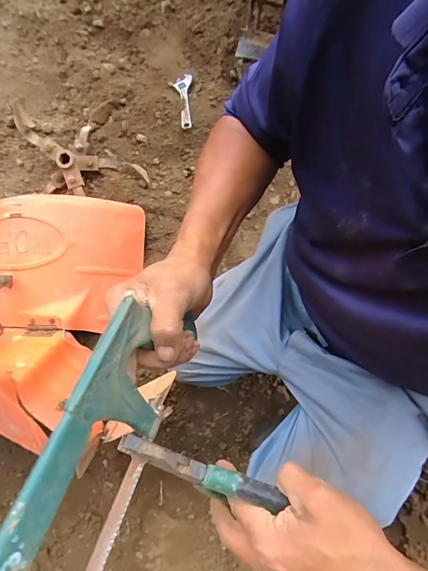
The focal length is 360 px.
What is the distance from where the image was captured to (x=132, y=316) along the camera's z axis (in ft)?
0.921

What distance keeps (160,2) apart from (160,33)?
73mm

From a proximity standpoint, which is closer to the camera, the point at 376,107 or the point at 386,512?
the point at 376,107

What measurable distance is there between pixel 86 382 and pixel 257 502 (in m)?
0.168

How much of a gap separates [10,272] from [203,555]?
2.539 feet

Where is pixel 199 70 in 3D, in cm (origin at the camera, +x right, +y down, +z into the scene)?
(-3.7, -55.8, 96.0)

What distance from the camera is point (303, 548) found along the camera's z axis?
0.822 ft

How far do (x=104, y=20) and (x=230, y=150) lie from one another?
847 millimetres

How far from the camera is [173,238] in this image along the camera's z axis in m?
0.842

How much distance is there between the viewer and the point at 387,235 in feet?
0.961

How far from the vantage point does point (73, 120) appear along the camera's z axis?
0.965m

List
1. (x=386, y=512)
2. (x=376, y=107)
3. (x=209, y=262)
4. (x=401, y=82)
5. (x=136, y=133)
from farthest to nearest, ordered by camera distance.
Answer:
1. (x=136, y=133)
2. (x=386, y=512)
3. (x=209, y=262)
4. (x=376, y=107)
5. (x=401, y=82)

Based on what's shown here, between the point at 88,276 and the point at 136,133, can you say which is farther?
the point at 136,133

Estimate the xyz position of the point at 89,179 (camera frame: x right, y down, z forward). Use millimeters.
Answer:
(-310, -265, 917)

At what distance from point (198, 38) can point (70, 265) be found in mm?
677

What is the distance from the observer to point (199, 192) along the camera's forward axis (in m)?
0.407

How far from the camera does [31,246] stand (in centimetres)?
75.4

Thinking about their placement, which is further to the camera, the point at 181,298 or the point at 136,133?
the point at 136,133

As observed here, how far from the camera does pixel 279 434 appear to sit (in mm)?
558

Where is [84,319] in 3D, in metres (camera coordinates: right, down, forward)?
(-0.261, 0.069, 0.736)

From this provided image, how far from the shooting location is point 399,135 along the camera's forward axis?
0.721 feet

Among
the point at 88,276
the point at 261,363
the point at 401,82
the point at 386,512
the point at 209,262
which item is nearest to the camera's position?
the point at 401,82

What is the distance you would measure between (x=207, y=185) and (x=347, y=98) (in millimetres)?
172
